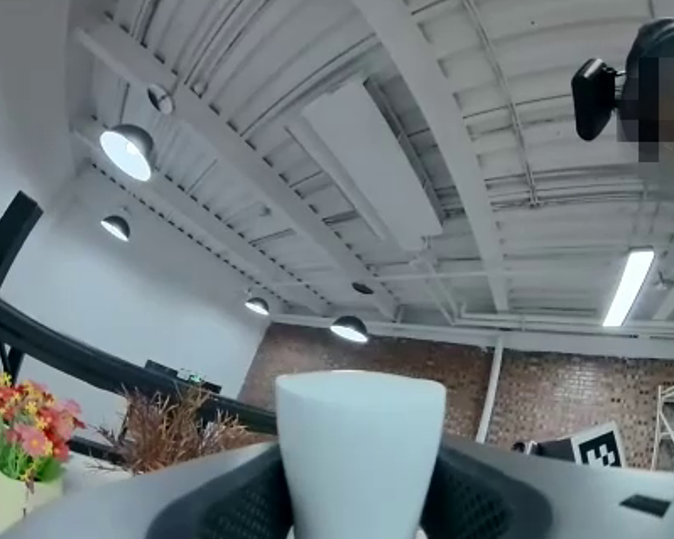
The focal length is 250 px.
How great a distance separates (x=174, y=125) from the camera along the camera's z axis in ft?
11.25

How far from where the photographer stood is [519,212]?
271.9 centimetres

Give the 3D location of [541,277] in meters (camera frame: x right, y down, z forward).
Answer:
(3.186, 0.027, 3.329)

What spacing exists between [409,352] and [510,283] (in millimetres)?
2719

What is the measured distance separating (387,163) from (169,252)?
633.9 centimetres

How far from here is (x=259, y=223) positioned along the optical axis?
5165mm

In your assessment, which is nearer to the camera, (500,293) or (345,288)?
(500,293)

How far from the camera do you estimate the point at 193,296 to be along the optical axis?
6.78m

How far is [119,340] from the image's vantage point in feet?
17.26

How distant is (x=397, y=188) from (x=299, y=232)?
6.375 ft

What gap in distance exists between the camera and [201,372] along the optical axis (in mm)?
6773

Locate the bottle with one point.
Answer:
[360,423]

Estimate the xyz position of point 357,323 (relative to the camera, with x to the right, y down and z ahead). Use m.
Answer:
(0.348, 0.935, 4.334)

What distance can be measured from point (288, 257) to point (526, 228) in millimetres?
4837

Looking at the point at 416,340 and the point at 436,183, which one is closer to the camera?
the point at 436,183

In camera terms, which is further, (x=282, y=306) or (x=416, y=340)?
(x=282, y=306)

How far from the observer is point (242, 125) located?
3.20 metres

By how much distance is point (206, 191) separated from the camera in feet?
15.59
